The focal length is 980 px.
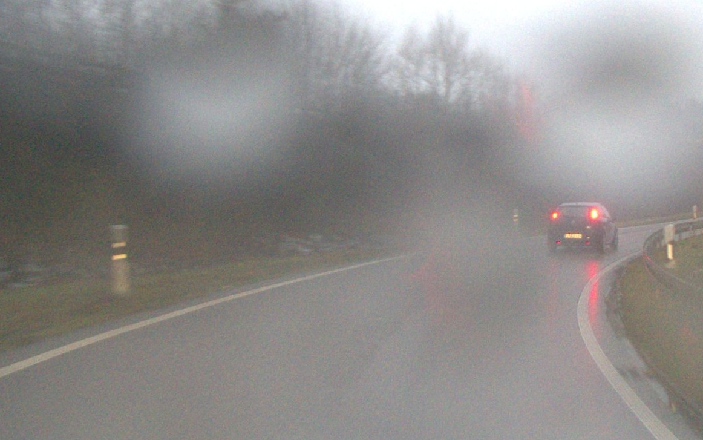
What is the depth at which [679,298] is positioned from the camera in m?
12.4

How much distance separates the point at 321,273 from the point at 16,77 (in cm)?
906

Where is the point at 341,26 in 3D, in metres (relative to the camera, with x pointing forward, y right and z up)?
(41.64, -0.41, 7.86)

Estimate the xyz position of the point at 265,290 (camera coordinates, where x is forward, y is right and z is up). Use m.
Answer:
(15.07, -1.32, -1.03)

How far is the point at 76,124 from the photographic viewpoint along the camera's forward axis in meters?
25.1

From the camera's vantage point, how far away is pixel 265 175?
34.2 meters

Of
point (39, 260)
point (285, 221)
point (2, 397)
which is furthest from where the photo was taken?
point (285, 221)

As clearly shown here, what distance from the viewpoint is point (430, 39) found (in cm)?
4820

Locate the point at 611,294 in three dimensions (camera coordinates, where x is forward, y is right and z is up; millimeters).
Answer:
(12535, 3361, -921)

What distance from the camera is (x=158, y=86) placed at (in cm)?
2954

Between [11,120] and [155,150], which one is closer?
[11,120]

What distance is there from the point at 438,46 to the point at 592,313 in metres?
36.4

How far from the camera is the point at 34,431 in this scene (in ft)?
19.3

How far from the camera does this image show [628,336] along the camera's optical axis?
1249 cm

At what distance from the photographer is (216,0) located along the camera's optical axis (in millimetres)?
30420

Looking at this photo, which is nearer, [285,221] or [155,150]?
[155,150]

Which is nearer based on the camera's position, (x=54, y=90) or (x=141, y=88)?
(x=54, y=90)

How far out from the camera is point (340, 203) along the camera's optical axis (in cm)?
3916

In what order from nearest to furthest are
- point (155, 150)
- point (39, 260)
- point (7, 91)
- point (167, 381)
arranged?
point (167, 381)
point (39, 260)
point (7, 91)
point (155, 150)

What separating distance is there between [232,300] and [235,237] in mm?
15913

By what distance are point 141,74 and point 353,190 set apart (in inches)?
623

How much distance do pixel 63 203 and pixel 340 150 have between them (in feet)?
56.9

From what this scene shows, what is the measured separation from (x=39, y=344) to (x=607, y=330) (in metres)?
6.63
